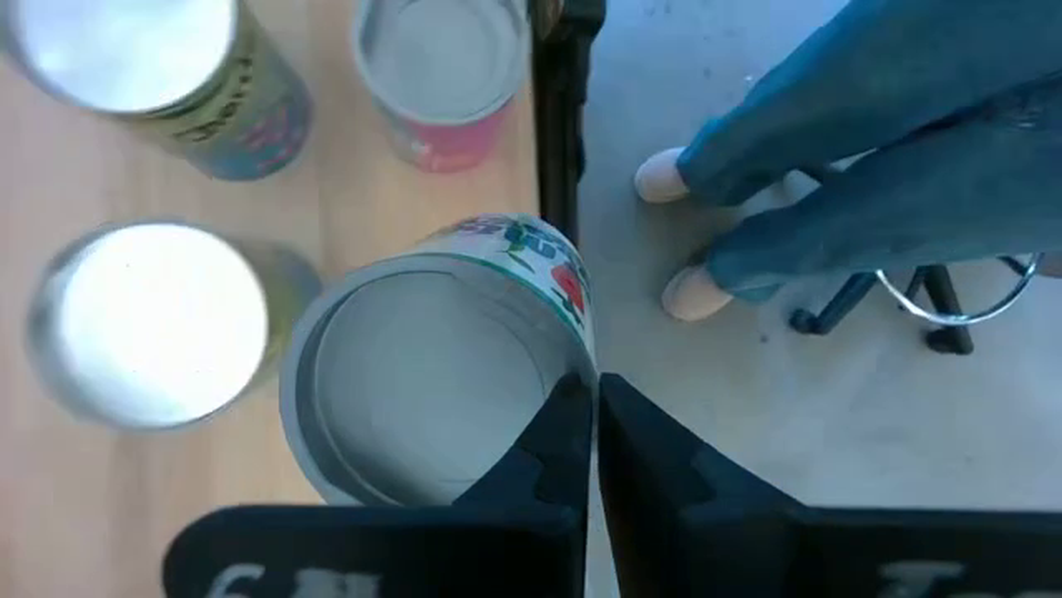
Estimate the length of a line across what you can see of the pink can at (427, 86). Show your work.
Real size: about 5.8 cm
Opposite edges: (365, 86), (521, 86)
Size in pixels = 521 - 365 = 156 px
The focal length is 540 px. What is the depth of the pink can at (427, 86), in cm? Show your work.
Distance = focal length * real size / size in pixels = 540 * 5.8 / 156 = 20.1 cm
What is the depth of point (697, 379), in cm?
126.6
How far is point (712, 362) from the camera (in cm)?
127.0
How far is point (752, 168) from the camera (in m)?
0.920
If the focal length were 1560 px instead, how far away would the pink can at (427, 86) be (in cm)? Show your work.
Distance = focal length * real size / size in pixels = 1560 * 5.8 / 156 = 58.0 cm
